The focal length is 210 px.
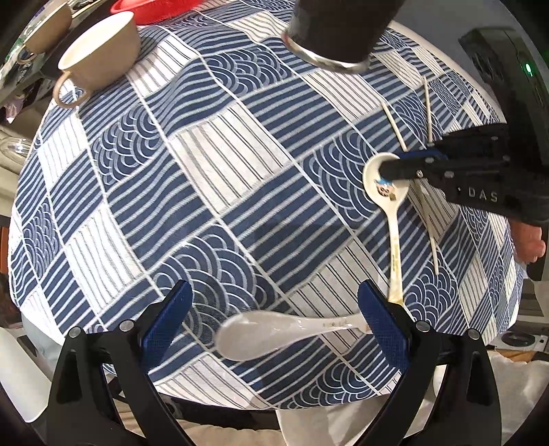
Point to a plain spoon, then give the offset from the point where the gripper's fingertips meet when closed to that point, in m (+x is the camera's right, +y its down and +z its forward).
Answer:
[274, 331], offset (0.001, 0.039, 0.001)

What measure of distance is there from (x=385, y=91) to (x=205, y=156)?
22.0cm

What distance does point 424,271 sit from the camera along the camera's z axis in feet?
0.546

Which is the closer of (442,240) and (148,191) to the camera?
(148,191)

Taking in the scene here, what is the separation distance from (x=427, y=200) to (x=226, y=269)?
0.204m

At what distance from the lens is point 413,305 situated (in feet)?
0.526

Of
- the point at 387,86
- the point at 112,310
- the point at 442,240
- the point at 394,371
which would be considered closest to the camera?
the point at 112,310

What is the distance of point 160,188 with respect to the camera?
0.476 feet

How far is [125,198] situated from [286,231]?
5.24 inches

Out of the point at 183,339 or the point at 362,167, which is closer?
the point at 183,339

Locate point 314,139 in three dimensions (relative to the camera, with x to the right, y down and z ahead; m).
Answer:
(0.035, -0.071, 0.168)

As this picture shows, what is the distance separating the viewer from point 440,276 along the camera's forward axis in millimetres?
169

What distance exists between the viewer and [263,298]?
0.146 m

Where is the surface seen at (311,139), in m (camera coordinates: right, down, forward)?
(0.033, -0.071, 0.167)

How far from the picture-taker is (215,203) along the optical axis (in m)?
0.150

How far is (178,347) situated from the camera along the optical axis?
0.429ft

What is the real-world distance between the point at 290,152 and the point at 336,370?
0.188m

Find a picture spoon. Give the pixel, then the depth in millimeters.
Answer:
(387, 191), 163 millimeters

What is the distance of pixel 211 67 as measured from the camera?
0.538 ft
